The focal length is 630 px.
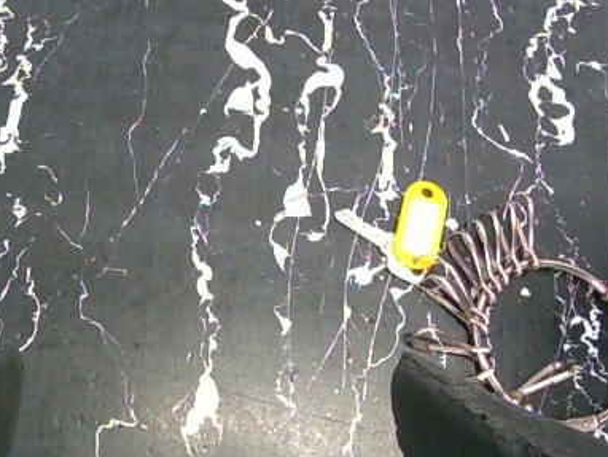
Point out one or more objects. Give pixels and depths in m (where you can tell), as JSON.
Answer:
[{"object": "yellow-headed key", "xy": [417, 225], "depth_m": 0.319}, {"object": "black marbled table", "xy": [34, 137], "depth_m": 0.294}, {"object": "keyring", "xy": [545, 316]}]

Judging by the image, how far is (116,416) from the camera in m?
0.256

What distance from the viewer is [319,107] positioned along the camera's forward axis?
33.7 centimetres

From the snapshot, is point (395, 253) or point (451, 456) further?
point (395, 253)

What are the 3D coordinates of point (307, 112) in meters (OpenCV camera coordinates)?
(0.001, -0.060, 0.335)

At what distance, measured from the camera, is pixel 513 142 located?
1.170 ft

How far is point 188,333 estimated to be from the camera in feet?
0.909

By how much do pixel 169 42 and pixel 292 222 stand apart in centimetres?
11.7

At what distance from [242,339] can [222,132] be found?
0.106 metres

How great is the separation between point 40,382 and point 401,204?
7.64 inches

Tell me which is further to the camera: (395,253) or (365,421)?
(395,253)

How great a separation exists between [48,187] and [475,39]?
0.817 feet

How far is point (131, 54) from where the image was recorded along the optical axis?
0.324m

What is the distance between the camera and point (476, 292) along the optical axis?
1.040 feet

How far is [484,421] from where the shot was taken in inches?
3.99

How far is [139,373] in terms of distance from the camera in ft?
0.871

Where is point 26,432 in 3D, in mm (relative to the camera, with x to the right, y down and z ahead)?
(-117, 86, 245)

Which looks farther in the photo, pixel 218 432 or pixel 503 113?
pixel 503 113
